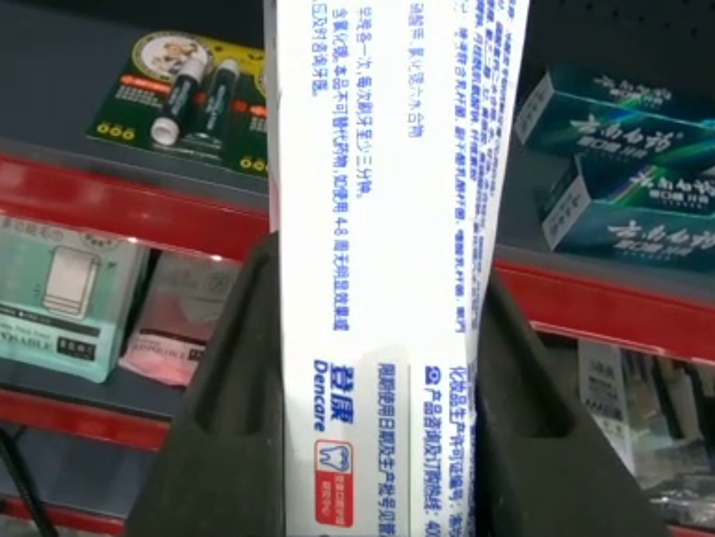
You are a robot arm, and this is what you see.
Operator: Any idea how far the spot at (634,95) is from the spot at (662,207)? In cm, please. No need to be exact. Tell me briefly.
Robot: Going straight from the spot at (634,95) to the spot at (662,207) covers 10 cm.
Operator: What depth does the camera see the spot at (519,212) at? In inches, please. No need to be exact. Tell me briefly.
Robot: The depth of the spot at (519,212) is 16 in.
